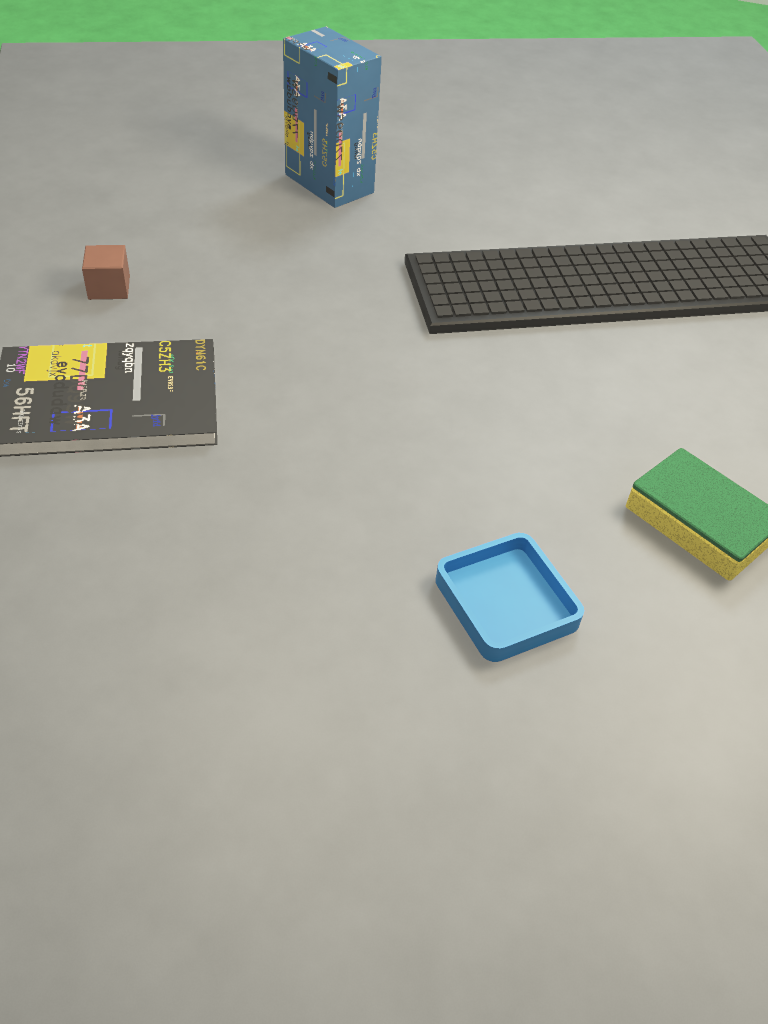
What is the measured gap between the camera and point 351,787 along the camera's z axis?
0.642m

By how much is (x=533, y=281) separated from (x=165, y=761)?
0.640 m

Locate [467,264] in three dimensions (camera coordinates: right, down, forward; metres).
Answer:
(0.090, -0.268, 1.041)

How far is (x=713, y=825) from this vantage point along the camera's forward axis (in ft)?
2.095

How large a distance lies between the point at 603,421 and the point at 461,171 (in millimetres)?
473

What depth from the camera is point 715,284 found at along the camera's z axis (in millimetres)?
1043

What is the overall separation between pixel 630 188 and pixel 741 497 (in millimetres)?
565

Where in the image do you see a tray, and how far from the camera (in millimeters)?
(508, 596), 755 millimeters

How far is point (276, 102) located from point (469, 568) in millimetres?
838

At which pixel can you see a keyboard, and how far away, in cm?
(589, 283), 103.0 cm

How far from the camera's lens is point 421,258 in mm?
1044

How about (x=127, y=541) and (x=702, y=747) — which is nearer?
(x=702, y=747)

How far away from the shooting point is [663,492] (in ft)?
2.636

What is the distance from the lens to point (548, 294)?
3.320 ft

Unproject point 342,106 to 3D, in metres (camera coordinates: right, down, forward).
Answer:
(-0.045, -0.442, 1.049)

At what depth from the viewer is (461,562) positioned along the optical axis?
2.512 ft

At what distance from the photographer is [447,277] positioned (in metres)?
1.022

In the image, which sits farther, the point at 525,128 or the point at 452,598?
the point at 525,128

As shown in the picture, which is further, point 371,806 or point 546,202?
point 546,202
